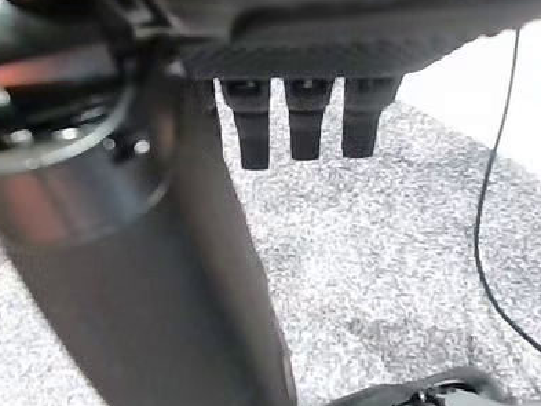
The scene depth at the surface at [219, 231] is 8 centimeters.
By my estimate, the surface at [344, 203] is 48 centimeters from the camera.
The camera sees the surface at [519, 238] at a depth of 46 centimeters.
The segment joining the surface at [168, 87] and the surface at [171, 255] has a length of 3 centimeters.
For the surface at [318, 354] versus the surface at [157, 322], the deeper object is the surface at [318, 354].
The surface at [168, 87] lies at roughly 7 centimeters from the camera.
